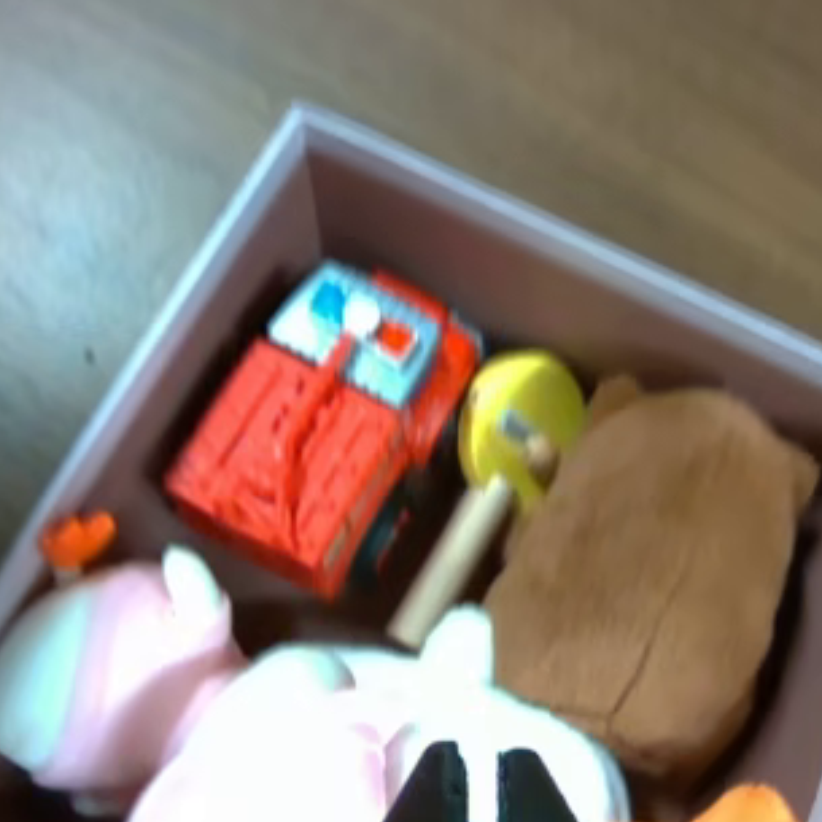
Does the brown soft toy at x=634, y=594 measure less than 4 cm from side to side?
No

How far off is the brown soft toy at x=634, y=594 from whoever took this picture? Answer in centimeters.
21.6 cm

